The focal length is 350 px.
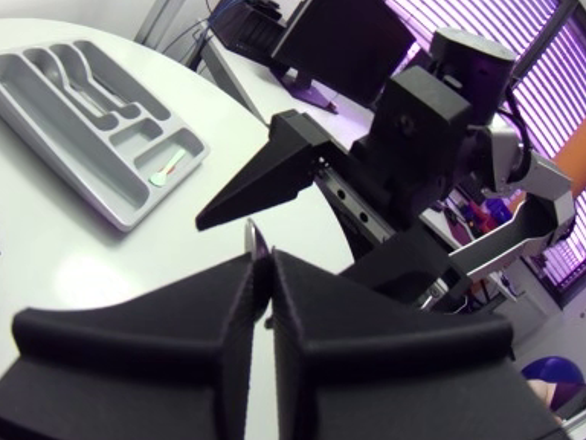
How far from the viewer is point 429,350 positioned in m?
0.041

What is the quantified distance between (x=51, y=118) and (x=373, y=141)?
18.61 inches

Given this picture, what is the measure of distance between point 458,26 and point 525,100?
748 millimetres

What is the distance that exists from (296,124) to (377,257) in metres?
0.094

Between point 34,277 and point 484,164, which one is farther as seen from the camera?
point 34,277

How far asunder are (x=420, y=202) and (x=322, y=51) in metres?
1.208

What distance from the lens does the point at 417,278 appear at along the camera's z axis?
0.158 m

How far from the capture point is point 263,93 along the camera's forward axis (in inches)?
44.04

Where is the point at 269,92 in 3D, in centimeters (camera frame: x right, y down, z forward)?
(-8.1, -45.5, 117.9)

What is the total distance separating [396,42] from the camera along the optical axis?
1383mm

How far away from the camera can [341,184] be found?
20.3 centimetres

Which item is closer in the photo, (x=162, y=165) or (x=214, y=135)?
(x=162, y=165)

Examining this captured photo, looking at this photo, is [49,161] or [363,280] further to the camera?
[49,161]

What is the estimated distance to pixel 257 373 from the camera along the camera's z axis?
1.327 ft

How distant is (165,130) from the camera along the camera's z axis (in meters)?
0.541

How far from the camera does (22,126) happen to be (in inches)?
13.56

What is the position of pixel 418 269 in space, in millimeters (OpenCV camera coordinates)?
(60, 25, 157)
